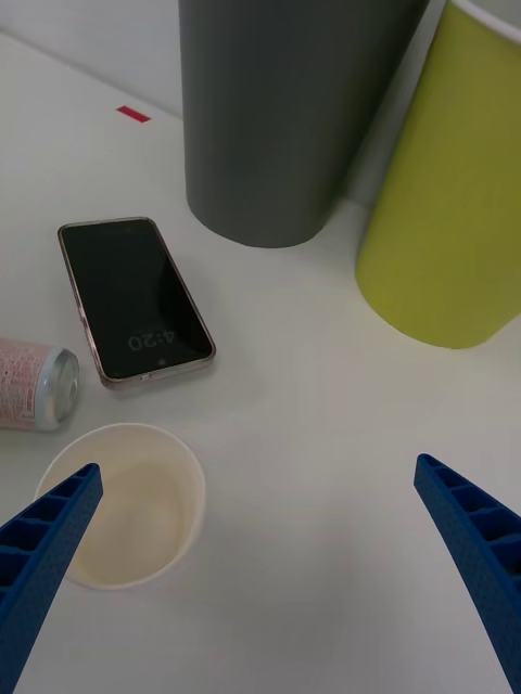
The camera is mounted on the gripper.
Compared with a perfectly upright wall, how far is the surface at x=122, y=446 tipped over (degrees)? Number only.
9
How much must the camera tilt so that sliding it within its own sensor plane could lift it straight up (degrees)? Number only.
51
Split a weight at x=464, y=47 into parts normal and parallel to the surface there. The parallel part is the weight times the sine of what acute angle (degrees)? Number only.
80
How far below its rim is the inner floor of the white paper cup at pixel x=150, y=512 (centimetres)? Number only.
8
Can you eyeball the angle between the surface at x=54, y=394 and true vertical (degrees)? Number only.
5
